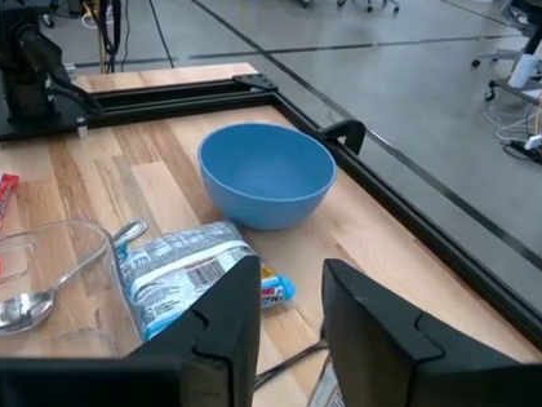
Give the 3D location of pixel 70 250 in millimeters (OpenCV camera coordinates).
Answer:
(-199, 46, 408)

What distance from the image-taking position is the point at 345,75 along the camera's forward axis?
335.3cm

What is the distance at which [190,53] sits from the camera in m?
3.271

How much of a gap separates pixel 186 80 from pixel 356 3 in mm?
5186

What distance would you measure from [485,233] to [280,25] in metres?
2.986

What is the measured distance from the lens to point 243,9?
14.492 feet

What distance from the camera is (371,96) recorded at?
3.127m

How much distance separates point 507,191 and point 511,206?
0.141m

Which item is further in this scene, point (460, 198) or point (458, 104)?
point (458, 104)

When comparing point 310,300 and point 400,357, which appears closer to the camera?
point 400,357

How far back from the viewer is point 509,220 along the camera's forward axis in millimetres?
2165

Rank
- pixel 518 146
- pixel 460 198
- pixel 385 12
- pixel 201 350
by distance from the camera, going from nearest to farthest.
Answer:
pixel 201 350, pixel 460 198, pixel 518 146, pixel 385 12

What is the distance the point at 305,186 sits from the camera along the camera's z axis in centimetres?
49.0

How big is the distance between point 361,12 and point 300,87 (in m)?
2.503

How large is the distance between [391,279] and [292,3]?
5.040 m

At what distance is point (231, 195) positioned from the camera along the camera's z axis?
40.8 centimetres

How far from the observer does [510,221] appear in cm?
215.6

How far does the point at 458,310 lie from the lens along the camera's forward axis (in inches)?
16.55

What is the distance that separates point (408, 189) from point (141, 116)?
6.119 ft

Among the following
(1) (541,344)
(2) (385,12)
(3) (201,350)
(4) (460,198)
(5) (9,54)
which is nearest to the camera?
(3) (201,350)

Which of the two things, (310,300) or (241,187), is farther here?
(241,187)

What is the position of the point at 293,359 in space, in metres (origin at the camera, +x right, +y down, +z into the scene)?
(0.018, 0.130, 0.351)

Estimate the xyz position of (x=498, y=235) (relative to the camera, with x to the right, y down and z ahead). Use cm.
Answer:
(108.8, 15.5, 204.6)
